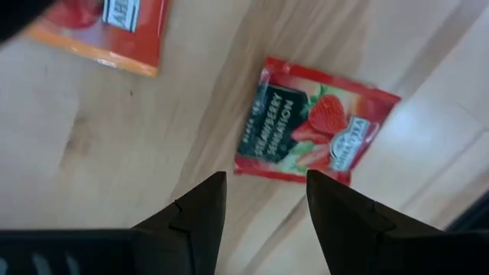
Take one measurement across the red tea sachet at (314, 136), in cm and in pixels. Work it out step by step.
Physical size ≈ 6.6 cm
Edge pixels: (301, 181), (333, 76)
Apparent size = √((333 - 301)² + (181 - 76)²) = 110 px
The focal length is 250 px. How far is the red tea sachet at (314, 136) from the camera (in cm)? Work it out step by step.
Depth = focal length × physical size / apparent size = 250 × 6.6 / 110 = 15.0 cm
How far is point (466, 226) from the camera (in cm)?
21.1
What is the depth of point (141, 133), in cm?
12.3
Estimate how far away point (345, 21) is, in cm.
11.7
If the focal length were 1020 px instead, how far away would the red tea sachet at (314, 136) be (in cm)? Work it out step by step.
Depth = focal length × physical size / apparent size = 1020 × 6.6 / 110 = 61.2 cm
